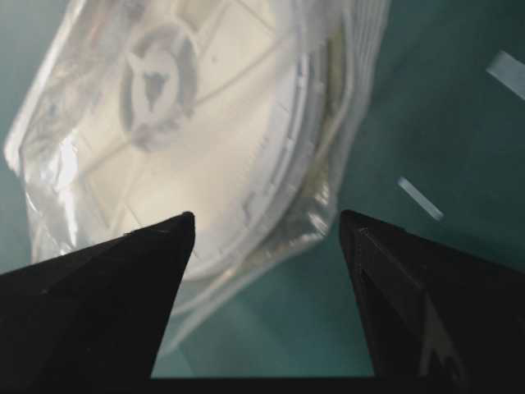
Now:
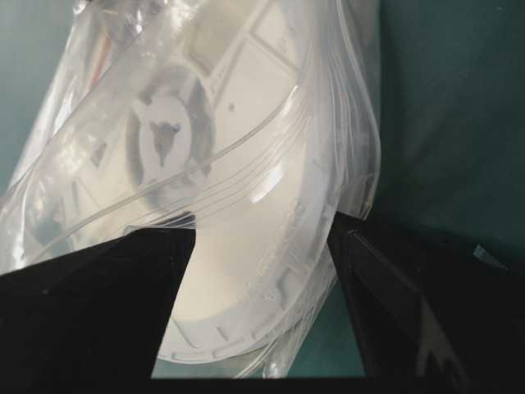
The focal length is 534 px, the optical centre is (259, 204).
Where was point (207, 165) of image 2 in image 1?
[190, 110]
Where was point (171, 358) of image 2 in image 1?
hidden
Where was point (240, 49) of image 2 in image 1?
[227, 12]
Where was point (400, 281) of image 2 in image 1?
on the gripper
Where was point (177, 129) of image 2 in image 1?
[166, 78]
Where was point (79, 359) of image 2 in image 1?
on the gripper
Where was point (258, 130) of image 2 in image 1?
[238, 81]
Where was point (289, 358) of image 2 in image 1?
[249, 277]
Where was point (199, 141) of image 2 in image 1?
[186, 91]
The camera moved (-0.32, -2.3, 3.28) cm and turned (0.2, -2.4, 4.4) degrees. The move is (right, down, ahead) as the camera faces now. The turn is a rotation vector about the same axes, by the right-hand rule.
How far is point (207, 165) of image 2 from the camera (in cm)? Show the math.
Same point in image 1: (190, 110)
Lens distortion: small
Without the rotation = (190, 110) rotated by (-0.2, 2.4, -4.4) degrees = (206, 117)
Parallax in y = 117 − 165 = -48 px
Pixels from centre = 117 − 204 = -87 px
Depth = (focal length × move down − pixels from centre × move ahead) / parallax = (534 × (-2.3) − (-87) × 3.28) / (-48) = (-1228.2 − (-285.36)) / (-48) = -942.84 / (-48) = 19.6 cm
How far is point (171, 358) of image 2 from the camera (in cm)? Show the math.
Same point in image 1: hidden, so can't triangulate
Depth ≈ 21.1 cm
